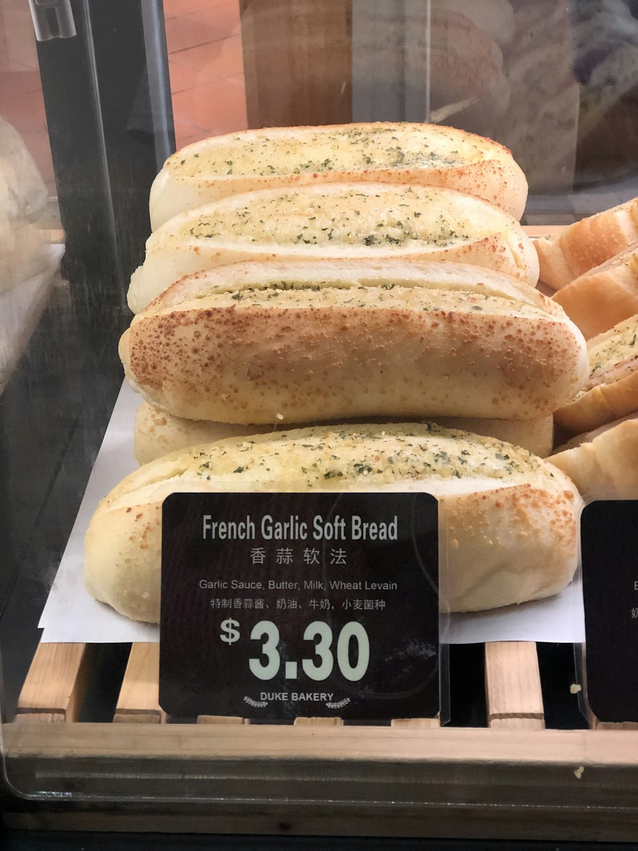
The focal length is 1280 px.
> Give me the range from the camera to the black price sign located at x=300, y=605.
Approximately 421 millimeters.
> How far is the surface at x=255, y=560 to the black price sign located at x=300, y=605?
roughly 22 millimeters
> What's the camera depth reading for the surface at x=273, y=659?
Roughly 426 millimeters.
> depth from camera for the surface at x=235, y=376
Its depth is about 498 millimeters.
> What depth would a depth sensor at the camera report for the surface at x=255, y=560?
Around 416 millimeters.
